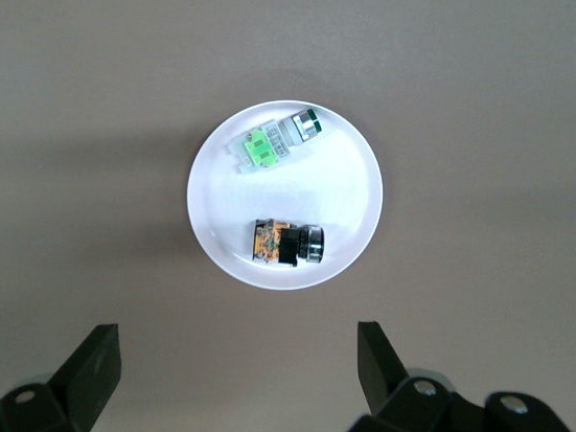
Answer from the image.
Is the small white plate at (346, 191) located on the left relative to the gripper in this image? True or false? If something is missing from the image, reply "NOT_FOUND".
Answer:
False
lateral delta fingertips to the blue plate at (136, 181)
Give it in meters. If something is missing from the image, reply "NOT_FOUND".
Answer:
NOT_FOUND
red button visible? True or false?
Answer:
False
